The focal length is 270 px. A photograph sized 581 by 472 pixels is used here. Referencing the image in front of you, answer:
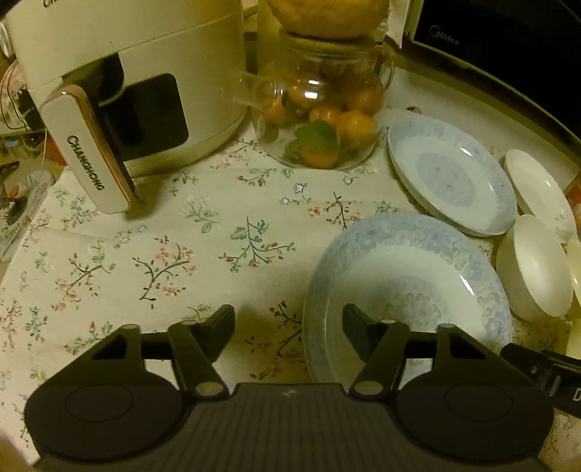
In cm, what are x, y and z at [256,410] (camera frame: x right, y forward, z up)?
(-0.7, 5.2, -3.6)

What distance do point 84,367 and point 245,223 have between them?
6.20 inches

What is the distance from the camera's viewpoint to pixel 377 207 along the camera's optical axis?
0.714 ft

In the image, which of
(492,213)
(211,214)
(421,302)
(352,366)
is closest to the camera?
(352,366)

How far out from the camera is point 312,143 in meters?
0.218

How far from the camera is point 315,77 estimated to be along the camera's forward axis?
0.186 metres

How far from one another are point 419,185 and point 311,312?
0.565ft

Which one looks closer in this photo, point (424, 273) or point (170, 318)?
point (170, 318)

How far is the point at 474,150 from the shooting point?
0.860 feet

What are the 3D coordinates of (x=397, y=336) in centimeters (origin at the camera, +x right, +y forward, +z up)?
(3.8, 8.5, -3.1)

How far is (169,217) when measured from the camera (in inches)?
8.03

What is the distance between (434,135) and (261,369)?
313mm

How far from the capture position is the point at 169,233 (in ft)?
0.645

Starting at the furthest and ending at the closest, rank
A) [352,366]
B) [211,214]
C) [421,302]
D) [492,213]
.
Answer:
[492,213] → [211,214] → [421,302] → [352,366]

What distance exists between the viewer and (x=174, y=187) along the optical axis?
0.216 m

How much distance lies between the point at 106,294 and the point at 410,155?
1.037ft

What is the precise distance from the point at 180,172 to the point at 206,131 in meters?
0.043

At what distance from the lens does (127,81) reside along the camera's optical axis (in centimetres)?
14.0

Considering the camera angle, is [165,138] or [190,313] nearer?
[190,313]

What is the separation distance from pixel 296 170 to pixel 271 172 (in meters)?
0.021

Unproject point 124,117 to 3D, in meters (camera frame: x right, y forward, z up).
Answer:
(-0.128, 0.165, 0.101)

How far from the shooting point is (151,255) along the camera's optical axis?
0.616ft

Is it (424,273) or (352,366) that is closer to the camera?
(352,366)
